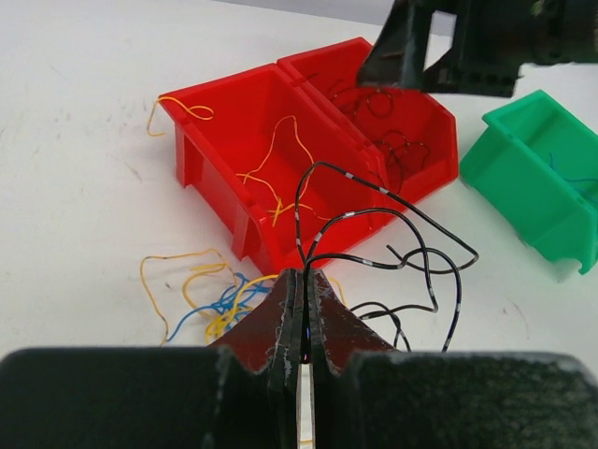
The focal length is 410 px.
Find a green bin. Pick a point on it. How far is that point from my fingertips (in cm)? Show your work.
Where the fingertips would meet: at (306, 279), depth ≈ 14.9 cm
Green bin: at (560, 182), depth ≈ 38.1 cm
Ahead = object depth − fingertip depth = 38.1 − 14.9 = 23.2 cm
Right of the fingertips ≈ 23.8 cm
Down from the fingertips ≈ -6.2 cm
Straight-line distance = √(ahead² + right² + down²) = √(23.2² + 23.8² + (-6.2)²) = 33.8 cm
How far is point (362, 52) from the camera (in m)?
0.44
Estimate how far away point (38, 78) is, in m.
0.41
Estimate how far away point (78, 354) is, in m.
0.03
